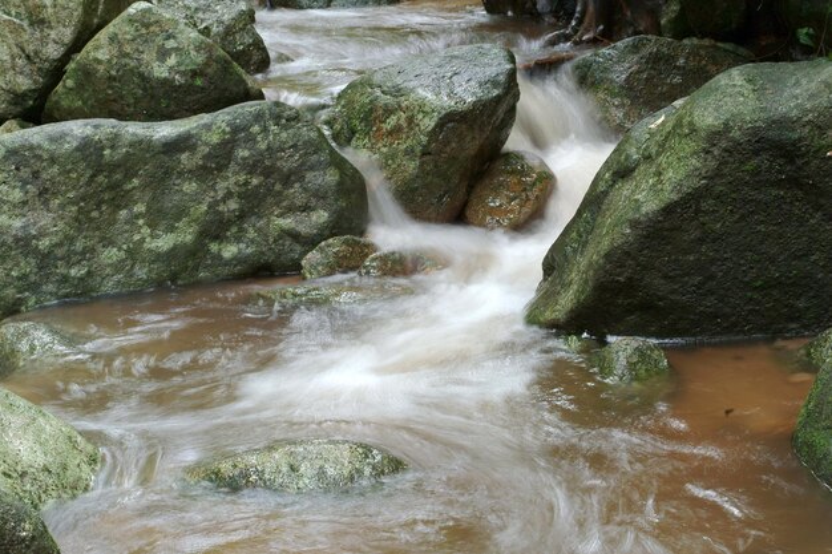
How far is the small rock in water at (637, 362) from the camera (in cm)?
476.2
